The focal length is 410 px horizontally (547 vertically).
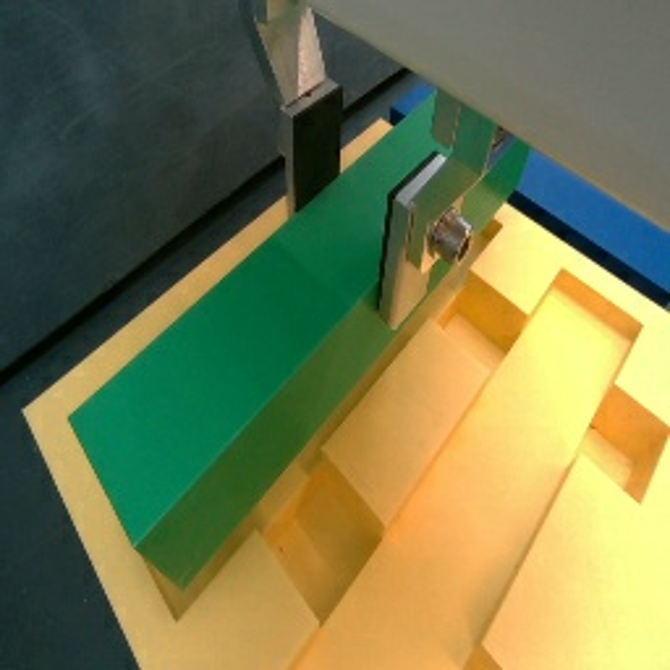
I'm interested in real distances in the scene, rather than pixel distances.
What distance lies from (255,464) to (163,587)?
5.7 centimetres

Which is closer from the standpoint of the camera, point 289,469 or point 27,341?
point 289,469

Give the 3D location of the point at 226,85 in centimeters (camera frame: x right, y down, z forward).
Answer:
(-7.4, -14.0, 30.1)

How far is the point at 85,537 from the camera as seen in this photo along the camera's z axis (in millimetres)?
146

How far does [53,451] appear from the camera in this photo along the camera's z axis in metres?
0.161

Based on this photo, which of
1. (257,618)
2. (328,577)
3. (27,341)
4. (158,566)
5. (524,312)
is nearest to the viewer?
(158,566)

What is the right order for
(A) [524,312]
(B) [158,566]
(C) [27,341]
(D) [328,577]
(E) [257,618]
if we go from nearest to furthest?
1. (B) [158,566]
2. (E) [257,618]
3. (D) [328,577]
4. (A) [524,312]
5. (C) [27,341]

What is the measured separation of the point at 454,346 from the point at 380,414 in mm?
43

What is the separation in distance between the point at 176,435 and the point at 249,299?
37 mm

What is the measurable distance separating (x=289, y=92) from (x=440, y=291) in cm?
11.2

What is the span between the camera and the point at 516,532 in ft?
0.504

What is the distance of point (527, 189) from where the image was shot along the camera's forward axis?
256 mm

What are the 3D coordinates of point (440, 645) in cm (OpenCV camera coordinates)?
(3.8, 7.8, 13.7)

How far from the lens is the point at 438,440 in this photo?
0.528 ft

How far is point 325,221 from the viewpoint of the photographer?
14.1cm

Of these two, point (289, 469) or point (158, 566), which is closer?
point (158, 566)

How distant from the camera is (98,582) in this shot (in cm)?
18.8

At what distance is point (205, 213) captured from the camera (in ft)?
0.972

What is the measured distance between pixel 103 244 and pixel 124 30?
0.106m

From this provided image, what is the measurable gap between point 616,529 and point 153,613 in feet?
0.528

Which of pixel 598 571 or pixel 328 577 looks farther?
pixel 328 577

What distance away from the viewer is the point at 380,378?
174 mm

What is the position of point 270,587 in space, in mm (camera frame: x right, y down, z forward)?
(-19, 63, 137)
